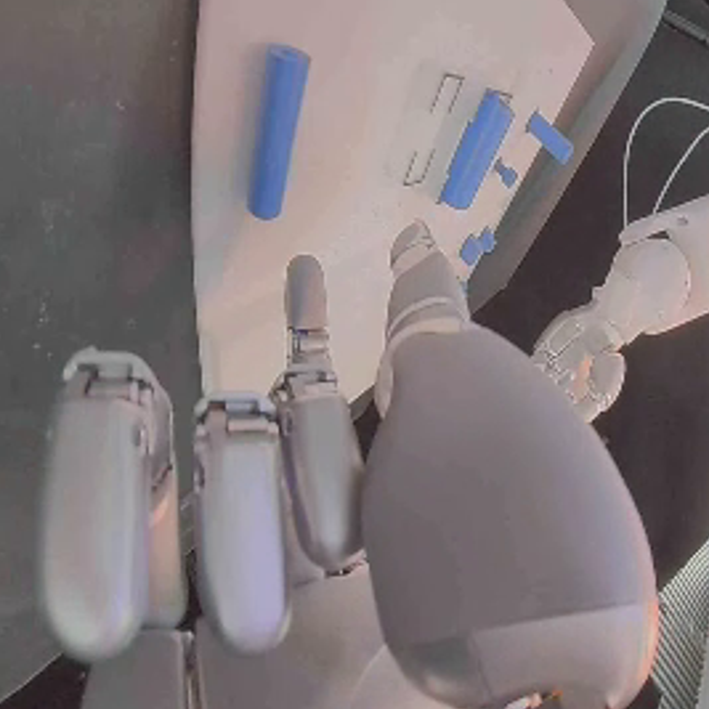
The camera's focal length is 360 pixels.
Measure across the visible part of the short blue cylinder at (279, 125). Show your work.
Physical size ~ 4.9 cm
Opposite edges: (267, 219), (289, 48)
Apparent size = sqrt((289 - 267)**2 + (219 - 48)**2) = 172 px
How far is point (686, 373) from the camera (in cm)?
73.3
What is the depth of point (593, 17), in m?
0.246
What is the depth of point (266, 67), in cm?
9.5
